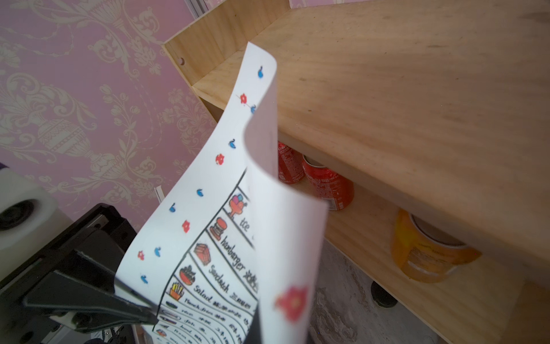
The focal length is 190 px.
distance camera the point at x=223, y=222 The camera is 126 millimeters from the point at x=223, y=222.
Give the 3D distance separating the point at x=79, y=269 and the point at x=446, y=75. It comes to 290 millimeters.
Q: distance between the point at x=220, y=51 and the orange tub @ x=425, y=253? Around 319 millimeters.
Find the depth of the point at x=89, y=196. The depth is 576 millimeters.
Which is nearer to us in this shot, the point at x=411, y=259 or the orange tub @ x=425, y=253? The closer one is the orange tub @ x=425, y=253.
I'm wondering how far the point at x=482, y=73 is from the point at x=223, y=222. Roughly 176 millimeters in a straight line.
